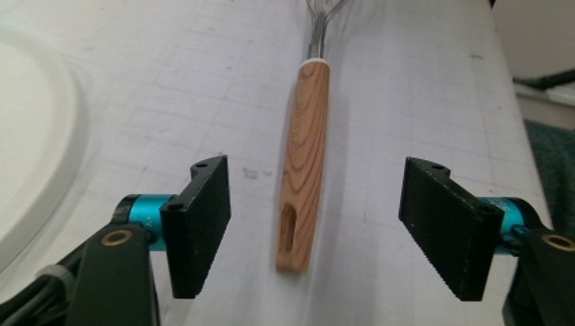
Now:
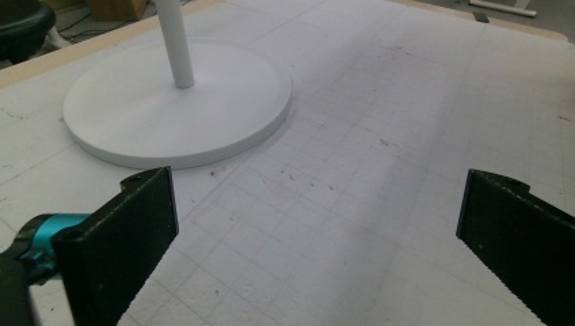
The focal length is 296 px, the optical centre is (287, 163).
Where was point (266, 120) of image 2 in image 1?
[25, 199]
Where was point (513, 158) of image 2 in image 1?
[430, 142]
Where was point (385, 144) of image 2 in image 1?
[253, 175]
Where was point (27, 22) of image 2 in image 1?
out of view
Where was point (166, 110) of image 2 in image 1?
out of view
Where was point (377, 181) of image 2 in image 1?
[246, 260]
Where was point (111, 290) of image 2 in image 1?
on the gripper
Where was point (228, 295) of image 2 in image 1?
out of view
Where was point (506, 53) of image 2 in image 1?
out of view
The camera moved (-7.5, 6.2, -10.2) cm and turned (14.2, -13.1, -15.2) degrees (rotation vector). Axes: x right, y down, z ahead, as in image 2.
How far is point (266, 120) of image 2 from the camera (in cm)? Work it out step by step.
In image 1: (25, 199)
Lens distortion: small
Without the rotation = (25, 199) rotated by (-14.2, 13.1, 15.2) degrees = (112, 210)
Disparity in x = 112 - 266 = -154 px
Pixels from centre = 112 - 287 = -175 px
Depth = (focal length · move right - pixels from centre · move ahead) / disparity = (296 · (-7.5) - (-175) · (-10.2)) / (-154) = (-2220 - 1785) / (-154) = -4005 / (-154) = 26.0 cm
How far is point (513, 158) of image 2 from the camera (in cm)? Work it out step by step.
In image 1: (430, 142)
Lens distortion: small
Without the rotation = (430, 142) rotated by (-14.2, 13.1, 15.2) degrees = (522, 274)
Disparity in y = 274 - 158 = 116 px
Pixels from centre = 274 - 163 = 111 px
Depth = (focal length · move down - pixels from centre · move ahead) / disparity = (296 · 6.2 - 111 · (-10.2)) / 116 = (1835.2 - (-1132.2)) / 116 = 2967.4 / 116 = 25.6 cm
